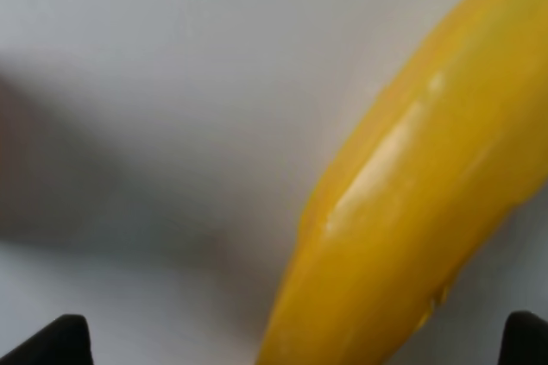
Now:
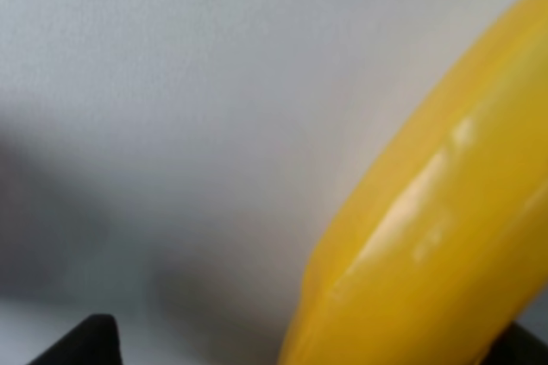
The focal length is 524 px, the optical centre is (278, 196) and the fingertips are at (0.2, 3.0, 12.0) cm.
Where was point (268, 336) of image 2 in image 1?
[269, 280]
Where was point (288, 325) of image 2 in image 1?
[285, 267]
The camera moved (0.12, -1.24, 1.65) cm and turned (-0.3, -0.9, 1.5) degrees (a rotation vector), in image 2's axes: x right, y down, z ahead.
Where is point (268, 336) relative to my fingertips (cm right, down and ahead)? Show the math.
In image 1: (269, 280)
Lens distortion: small
With the camera's turn undone = (269, 280) rotated by (0.3, 0.9, -1.5) degrees = (279, 277)
Disparity in y = 277 - 336 = -59 px
Pixels from centre = 277 - 196 = 81 px
Depth = (focal length * move down - pixels from centre * move ahead) / disparity = (524 * (-1.24) - 81 * 1.65) / (-59) = (-649.76 - 133.65) / (-59) = -783.41 / (-59) = 13.3 cm
Right of the camera = (x - centre x) * depth / focal length = (268 - 278) * 13.3 / 524 = -0.3 cm
Down from the camera = (y - centre y) * depth / focal length = (336 - 196) * 13.3 / 524 = 3.6 cm
Offset = (right, down, depth) - fingertips = (-0.3, 3.6, 13.3) - (0.2, 3.0, 12.0) = (-0.5, 0.6, 1.3) cm
Between the fingers? maybe
